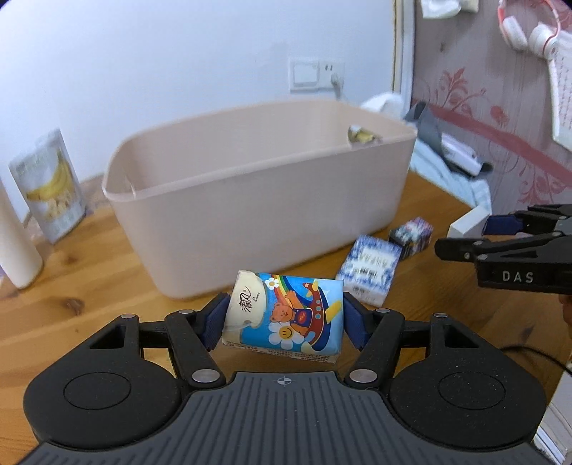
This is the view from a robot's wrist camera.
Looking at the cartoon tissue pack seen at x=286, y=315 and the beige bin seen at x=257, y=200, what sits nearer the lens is the cartoon tissue pack.
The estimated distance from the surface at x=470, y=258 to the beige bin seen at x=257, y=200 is 0.148 metres.
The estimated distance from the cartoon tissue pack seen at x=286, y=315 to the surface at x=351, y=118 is 0.302 metres.
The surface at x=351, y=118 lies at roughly 0.335 metres from the camera.
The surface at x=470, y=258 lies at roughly 0.146 metres from the camera.
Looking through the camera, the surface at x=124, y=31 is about 0.348 metres away.
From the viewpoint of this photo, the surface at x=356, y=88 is 0.693 metres away.
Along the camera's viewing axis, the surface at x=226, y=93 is 0.545 metres out.
